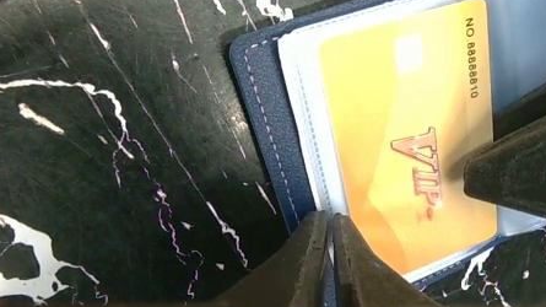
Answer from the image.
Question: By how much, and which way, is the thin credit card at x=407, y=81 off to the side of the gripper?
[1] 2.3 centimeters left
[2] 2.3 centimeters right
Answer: 2

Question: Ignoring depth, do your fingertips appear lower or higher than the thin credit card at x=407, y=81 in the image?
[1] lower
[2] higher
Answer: 1

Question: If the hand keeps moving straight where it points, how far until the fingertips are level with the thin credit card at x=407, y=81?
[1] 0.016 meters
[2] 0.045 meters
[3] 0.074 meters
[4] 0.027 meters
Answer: 4

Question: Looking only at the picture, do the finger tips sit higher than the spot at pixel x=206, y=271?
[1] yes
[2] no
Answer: 1

